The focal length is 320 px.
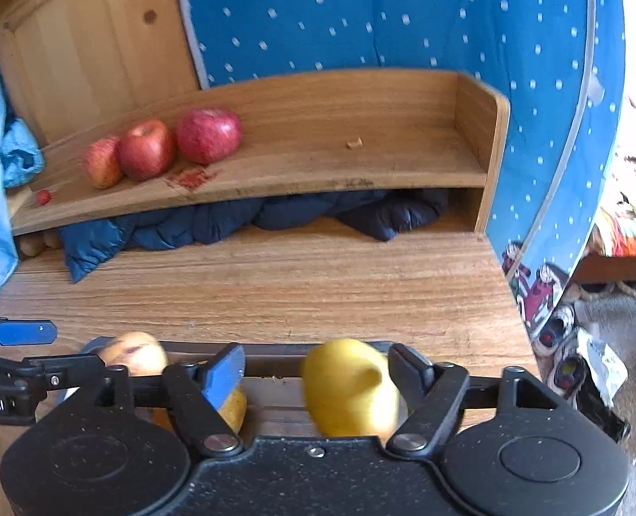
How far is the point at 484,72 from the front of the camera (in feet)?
0.878

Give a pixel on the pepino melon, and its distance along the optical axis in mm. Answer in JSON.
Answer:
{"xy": [133, 353], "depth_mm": 172}

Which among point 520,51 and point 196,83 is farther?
point 196,83

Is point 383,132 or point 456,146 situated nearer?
point 456,146

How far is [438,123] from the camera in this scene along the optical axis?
32.0 centimetres

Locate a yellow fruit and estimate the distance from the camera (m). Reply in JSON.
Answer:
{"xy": [350, 387], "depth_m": 0.139}

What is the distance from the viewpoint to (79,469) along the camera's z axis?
0.036 meters

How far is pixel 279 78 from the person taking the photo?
30.0 centimetres

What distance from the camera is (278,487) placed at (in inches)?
1.72

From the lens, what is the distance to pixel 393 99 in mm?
308

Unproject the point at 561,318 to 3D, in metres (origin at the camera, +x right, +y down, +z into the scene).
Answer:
(0.867, 0.203, 0.888)

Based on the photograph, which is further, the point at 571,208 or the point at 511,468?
the point at 571,208

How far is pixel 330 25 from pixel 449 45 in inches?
4.95

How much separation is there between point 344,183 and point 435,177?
8.0 centimetres

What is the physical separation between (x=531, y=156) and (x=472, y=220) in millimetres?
128

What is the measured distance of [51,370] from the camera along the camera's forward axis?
110mm

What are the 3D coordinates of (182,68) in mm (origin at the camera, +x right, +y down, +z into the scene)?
(-154, -220, 299)

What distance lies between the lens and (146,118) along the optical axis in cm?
32.5

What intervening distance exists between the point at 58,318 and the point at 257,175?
28.0 centimetres
